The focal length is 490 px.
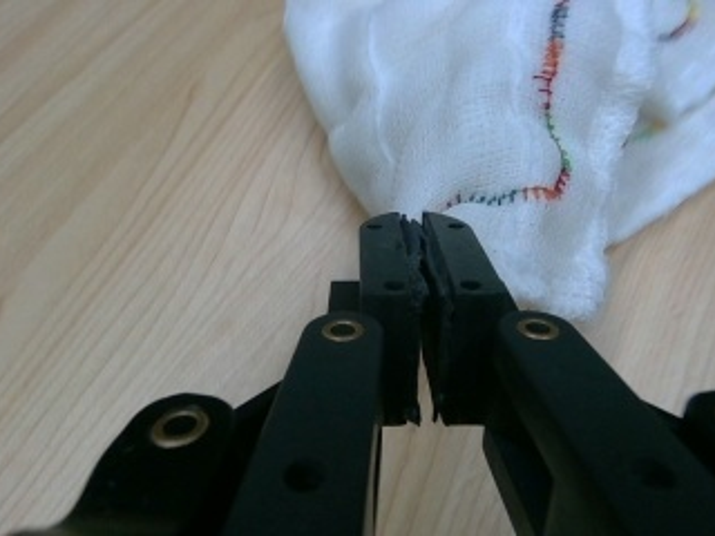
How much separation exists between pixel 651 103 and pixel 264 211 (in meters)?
0.151

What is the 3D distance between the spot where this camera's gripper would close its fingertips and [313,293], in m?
0.057

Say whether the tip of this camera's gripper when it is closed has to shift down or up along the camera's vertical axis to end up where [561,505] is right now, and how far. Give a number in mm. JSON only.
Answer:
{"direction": "down", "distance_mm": 22}

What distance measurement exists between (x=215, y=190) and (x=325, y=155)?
4.3 cm

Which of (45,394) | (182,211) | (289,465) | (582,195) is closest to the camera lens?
(289,465)

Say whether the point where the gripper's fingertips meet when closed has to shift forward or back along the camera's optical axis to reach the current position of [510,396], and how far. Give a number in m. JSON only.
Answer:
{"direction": "back", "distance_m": 0.040}

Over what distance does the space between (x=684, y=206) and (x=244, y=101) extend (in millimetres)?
170

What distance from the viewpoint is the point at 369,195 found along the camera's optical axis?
0.164 metres

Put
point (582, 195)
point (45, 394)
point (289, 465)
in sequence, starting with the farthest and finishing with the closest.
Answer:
point (45, 394), point (582, 195), point (289, 465)

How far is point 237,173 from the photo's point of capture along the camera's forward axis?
0.185m

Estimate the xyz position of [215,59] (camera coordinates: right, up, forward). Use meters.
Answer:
(-0.062, 0.092, 0.214)

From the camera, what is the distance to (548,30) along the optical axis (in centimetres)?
15.1

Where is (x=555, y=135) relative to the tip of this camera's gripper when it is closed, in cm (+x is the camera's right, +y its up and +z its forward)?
(4.4, 4.6, 3.0)

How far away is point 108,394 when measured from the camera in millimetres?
153

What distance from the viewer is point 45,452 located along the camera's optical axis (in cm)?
14.8

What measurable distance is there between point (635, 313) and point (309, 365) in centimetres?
12.0

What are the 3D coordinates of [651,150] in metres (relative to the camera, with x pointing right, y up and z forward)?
(0.106, 0.042, 0.170)

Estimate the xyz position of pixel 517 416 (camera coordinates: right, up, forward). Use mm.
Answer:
(25, -23, 75)

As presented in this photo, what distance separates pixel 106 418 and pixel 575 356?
13.9cm

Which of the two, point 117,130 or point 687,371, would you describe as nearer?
point 687,371

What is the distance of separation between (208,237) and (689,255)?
0.532 ft

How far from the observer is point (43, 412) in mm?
153

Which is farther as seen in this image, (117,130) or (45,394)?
(117,130)

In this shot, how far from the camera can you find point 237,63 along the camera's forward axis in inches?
8.32

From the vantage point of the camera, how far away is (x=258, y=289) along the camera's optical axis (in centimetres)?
16.3

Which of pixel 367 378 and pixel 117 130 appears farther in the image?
pixel 117 130

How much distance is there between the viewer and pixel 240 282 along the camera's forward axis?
165 millimetres
